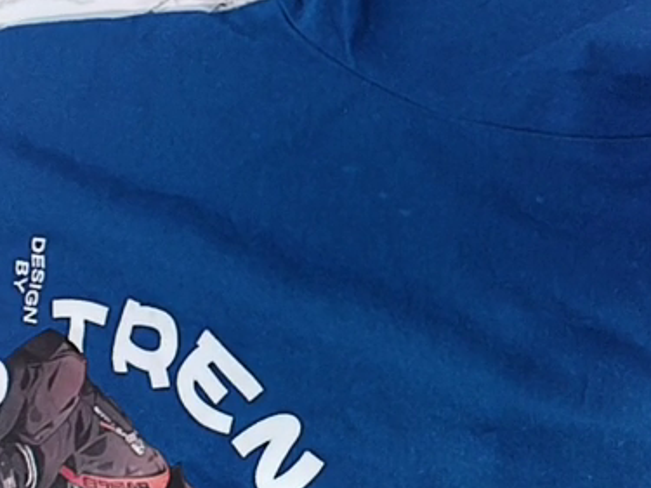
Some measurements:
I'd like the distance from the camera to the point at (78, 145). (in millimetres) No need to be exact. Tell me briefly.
Approximately 233 millimeters.
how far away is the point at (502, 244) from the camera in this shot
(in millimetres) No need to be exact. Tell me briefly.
Maybe 182 millimeters.
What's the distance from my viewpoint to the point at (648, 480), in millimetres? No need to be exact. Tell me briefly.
Depth: 158 millimeters.
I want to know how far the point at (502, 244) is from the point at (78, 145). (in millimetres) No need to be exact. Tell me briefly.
Estimated: 173 millimeters.
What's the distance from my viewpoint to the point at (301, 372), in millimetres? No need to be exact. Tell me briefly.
About 194 millimeters.
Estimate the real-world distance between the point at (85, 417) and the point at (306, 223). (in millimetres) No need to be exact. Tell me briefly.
Around 116 millimeters.
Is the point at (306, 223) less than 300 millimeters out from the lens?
Yep
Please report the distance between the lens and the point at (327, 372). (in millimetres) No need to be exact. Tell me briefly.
Looks like 192 millimeters.
